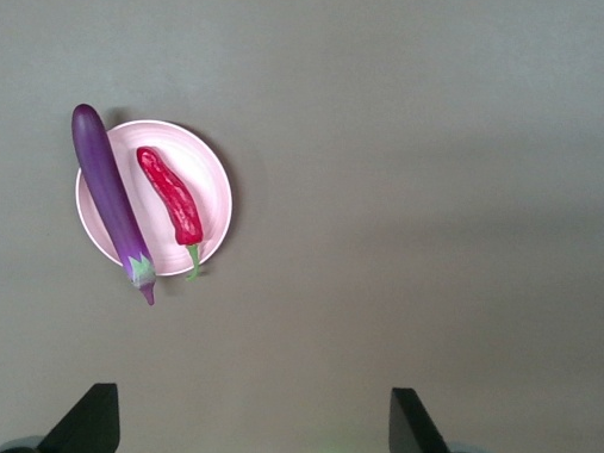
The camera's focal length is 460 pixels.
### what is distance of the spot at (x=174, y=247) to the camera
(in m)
about 0.602 metres

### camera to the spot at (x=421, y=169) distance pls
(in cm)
about 58.4 centimetres

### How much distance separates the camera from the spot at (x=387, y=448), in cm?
about 68.7 centimetres

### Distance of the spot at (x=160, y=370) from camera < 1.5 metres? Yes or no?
yes

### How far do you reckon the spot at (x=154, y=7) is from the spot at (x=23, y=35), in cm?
about 16.5 centimetres

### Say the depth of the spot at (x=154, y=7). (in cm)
about 53.8 centimetres

